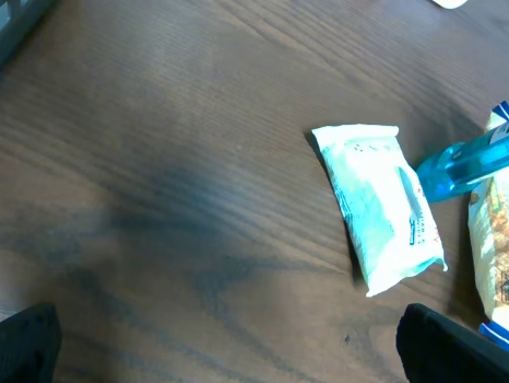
I need to line up with the white wipes pack seen at <394, 236>. How far sideways in cm?
Answer:
right: 11.0 centimetres
what's the forward distance to the white wipes pack seen at <394, 236> from the fingertips along the tool axis
Use cm.
Answer:
roughly 12.4 centimetres
